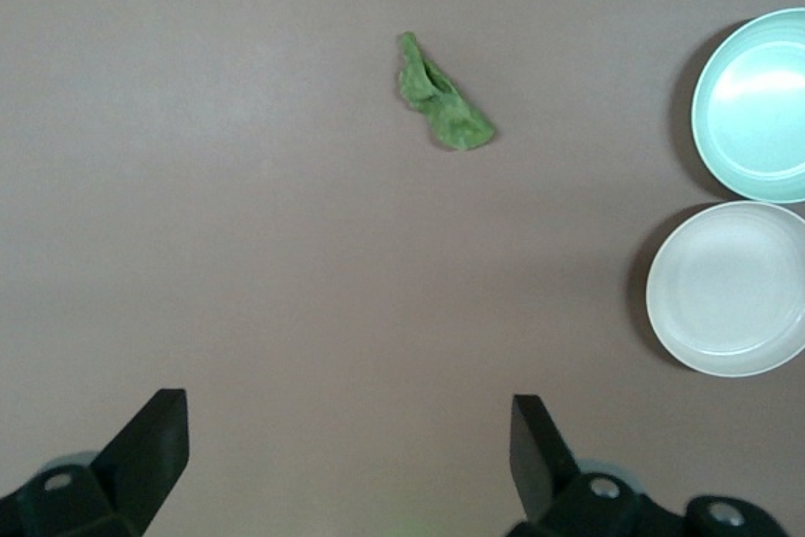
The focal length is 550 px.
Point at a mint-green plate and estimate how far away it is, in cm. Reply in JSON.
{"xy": [764, 101], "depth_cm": 58.2}
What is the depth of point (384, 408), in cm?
65.8
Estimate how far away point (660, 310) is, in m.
0.610
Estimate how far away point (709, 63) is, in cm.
56.5
